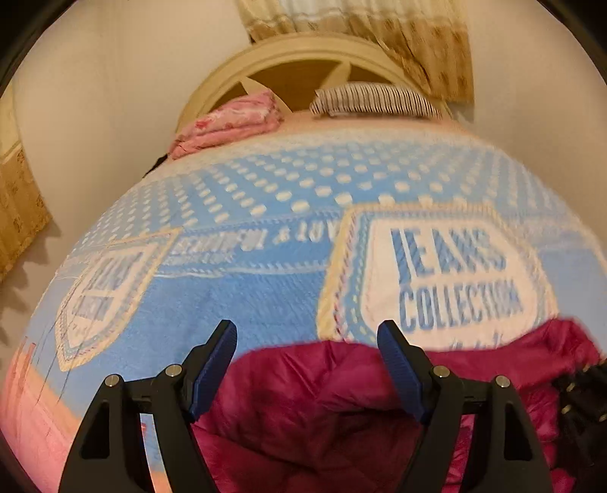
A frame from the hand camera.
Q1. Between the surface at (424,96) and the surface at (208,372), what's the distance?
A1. 1534 mm

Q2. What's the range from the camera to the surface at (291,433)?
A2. 120 mm

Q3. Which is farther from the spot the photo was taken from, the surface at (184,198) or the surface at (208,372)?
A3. The surface at (184,198)

